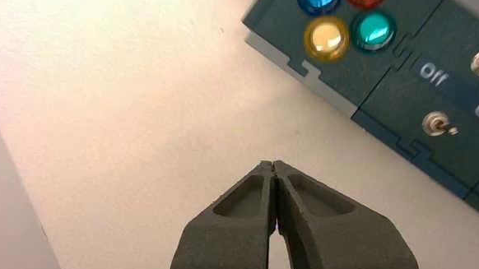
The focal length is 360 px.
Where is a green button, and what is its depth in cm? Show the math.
Pixel: (375, 30)
Endpoints: (366, 15), (381, 46)
Span in the image = √((381 − 366)² + (46 − 15)²) = 34 px
Physical span ≈ 2.4 cm
Depth = focal length × physical span ÷ span in the image = 360 × 2.4 ÷ 34 = 25.4 cm
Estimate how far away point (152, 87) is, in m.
0.373
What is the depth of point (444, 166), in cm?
25.1
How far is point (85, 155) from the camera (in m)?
0.393
